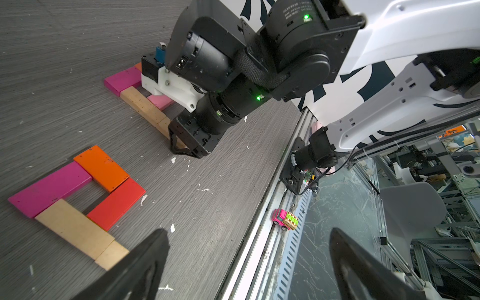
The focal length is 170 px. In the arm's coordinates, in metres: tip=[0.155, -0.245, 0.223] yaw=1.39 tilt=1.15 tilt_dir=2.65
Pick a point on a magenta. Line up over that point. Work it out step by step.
Magenta: pixel (49, 189)
Spot straight below the gripper: (160, 253)
Error right in the image ≈ -0.138 m
Error up in the image ≈ 0.055 m
Image right, in the arm's axes = (cos(yaw), sin(yaw)) = (cos(1.39), sin(1.39)) = (0.180, 0.984)
Image up, in the arm's axes = (-sin(yaw), cos(yaw)) = (-0.984, 0.180)
Move = error right × image right + error up × image up = -0.138 × (0.180, 0.984) + 0.055 × (-0.984, 0.180) = (-0.079, -0.126) m
Target = tip + move = (0.155, -0.245) + (-0.079, -0.126) = (0.076, -0.371) m
Distance to move = √((-0.079)² + (-0.126)²) = 0.149 m
Lined up already (within 0.02 m)? 0.149 ≥ 0.02, so no
